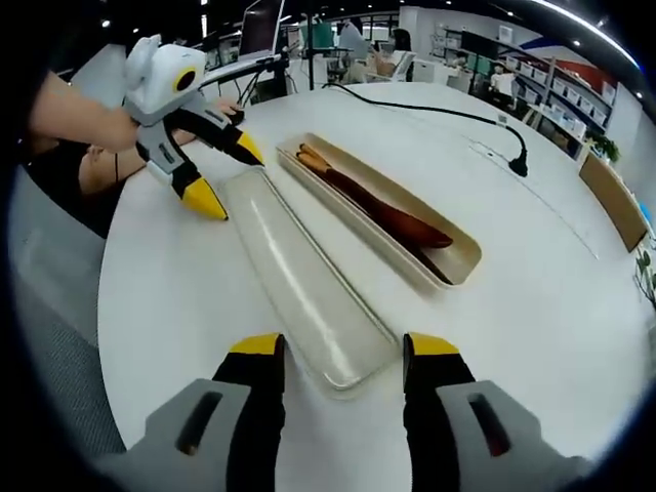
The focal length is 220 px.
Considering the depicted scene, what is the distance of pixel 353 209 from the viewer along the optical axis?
16.7cm

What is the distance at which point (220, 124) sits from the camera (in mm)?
190

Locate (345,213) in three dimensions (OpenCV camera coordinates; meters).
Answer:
(0.005, -0.021, 0.179)

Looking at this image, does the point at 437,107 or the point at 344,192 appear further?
the point at 437,107

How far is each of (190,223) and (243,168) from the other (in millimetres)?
99

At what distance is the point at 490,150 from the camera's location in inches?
11.56

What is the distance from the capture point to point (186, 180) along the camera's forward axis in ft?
0.514

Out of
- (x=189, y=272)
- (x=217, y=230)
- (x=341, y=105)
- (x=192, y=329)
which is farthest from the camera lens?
(x=341, y=105)

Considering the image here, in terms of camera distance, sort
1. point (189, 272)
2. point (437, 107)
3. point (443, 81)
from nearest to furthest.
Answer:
point (189, 272), point (437, 107), point (443, 81)

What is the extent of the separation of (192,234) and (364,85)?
64.1 centimetres

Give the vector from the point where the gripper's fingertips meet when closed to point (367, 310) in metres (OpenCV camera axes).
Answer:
(0.006, -0.009, 0.006)

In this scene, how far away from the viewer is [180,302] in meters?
0.133

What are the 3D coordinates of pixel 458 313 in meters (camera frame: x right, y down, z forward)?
(0.083, 0.052, 0.129)

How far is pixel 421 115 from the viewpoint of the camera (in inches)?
14.63

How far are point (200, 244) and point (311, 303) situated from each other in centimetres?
12.0

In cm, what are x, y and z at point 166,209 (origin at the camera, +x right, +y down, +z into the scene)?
(-21.6, -3.6, 20.4)

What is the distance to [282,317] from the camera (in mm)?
132

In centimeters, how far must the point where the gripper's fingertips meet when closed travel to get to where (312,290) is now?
4.0

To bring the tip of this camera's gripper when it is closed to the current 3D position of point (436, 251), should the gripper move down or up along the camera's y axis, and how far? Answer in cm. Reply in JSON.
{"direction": "up", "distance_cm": 4.6}

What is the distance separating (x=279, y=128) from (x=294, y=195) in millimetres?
193

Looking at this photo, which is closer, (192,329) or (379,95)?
(192,329)

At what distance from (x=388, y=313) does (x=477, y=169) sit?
0.792ft

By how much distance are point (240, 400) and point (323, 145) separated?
0.244m

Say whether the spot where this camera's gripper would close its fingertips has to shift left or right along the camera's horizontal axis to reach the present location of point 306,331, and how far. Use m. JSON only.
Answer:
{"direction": "left", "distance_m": 0.032}

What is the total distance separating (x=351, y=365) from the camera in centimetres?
11.2

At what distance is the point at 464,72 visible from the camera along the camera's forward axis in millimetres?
2511

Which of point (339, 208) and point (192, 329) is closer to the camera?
point (192, 329)
